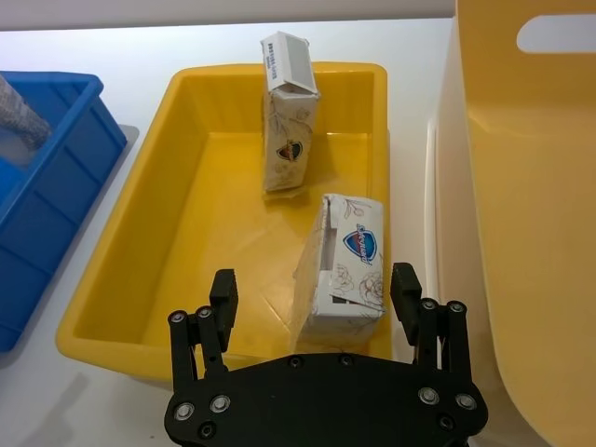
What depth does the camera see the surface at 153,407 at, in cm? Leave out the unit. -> 24.4
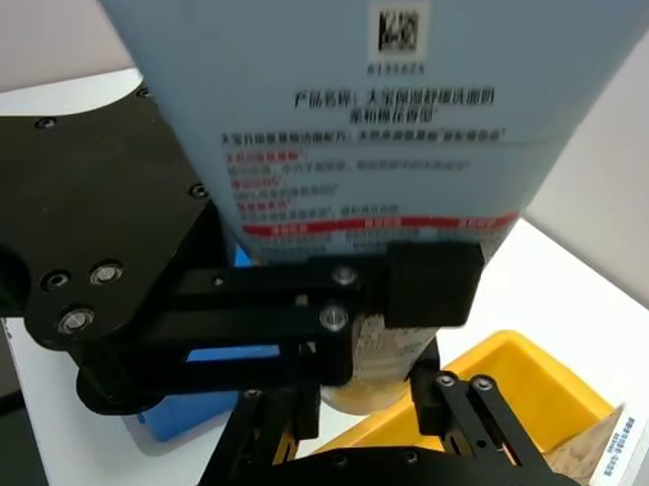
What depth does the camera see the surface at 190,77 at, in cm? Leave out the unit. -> 6.6
